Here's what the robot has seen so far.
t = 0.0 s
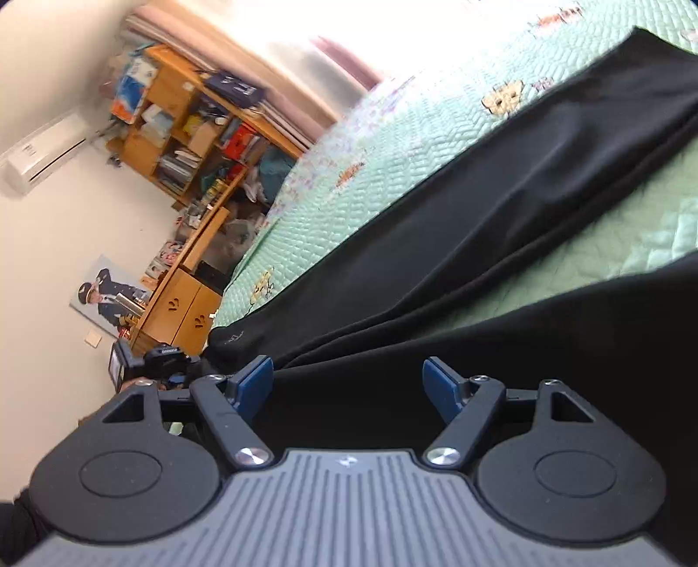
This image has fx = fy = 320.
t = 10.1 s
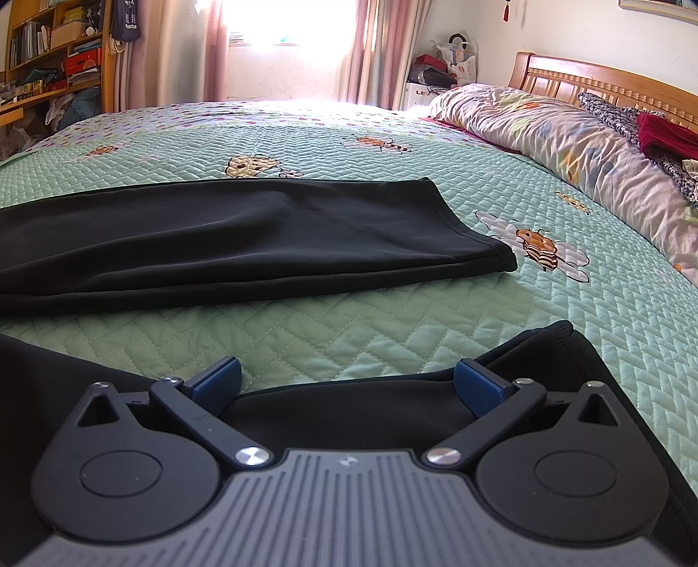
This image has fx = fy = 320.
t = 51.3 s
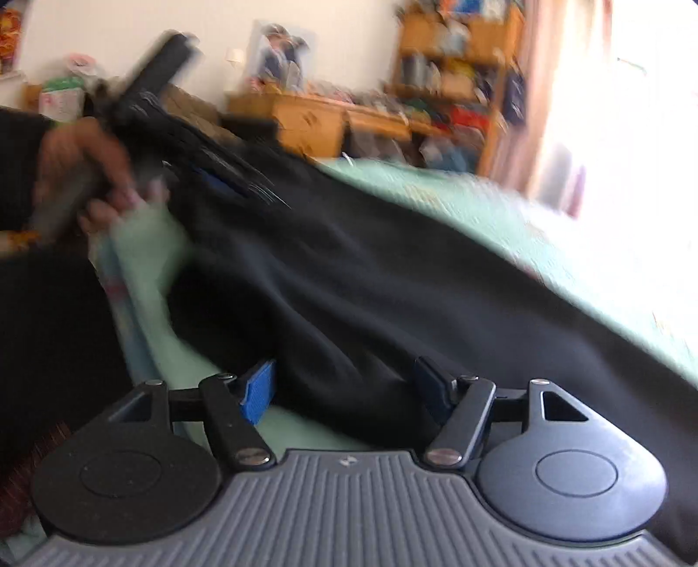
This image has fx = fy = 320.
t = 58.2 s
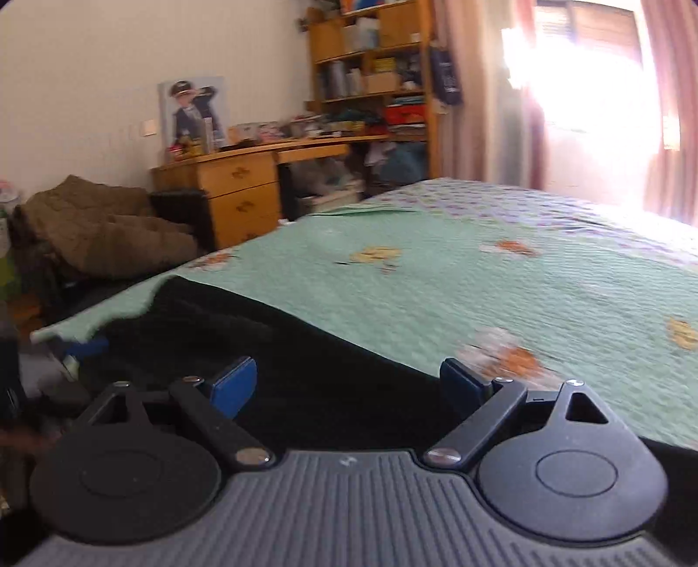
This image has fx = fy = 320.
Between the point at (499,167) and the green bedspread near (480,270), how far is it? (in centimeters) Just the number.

185.0

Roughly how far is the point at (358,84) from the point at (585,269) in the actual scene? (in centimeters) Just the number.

213.0

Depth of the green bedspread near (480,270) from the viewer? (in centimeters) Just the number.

51.9

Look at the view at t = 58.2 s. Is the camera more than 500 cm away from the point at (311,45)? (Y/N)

N.

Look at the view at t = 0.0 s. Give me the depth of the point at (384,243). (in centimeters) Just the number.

36.1

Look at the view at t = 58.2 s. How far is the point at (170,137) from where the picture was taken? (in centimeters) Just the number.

146.6

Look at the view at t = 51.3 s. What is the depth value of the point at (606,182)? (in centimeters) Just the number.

171.8

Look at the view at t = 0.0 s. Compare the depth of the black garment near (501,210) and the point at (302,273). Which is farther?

point at (302,273)

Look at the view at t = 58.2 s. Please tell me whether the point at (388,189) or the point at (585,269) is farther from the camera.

point at (388,189)

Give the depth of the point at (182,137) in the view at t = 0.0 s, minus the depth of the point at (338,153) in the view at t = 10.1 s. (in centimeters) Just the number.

154.9

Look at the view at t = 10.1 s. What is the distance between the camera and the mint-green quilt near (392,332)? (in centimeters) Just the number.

17.0

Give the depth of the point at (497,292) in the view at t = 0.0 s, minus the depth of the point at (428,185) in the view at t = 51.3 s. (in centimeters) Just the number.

-70.0

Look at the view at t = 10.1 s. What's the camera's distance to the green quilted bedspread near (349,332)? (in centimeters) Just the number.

16.6

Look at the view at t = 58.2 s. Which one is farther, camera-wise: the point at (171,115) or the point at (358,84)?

point at (358,84)

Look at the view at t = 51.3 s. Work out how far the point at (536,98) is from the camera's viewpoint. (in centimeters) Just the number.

184.0

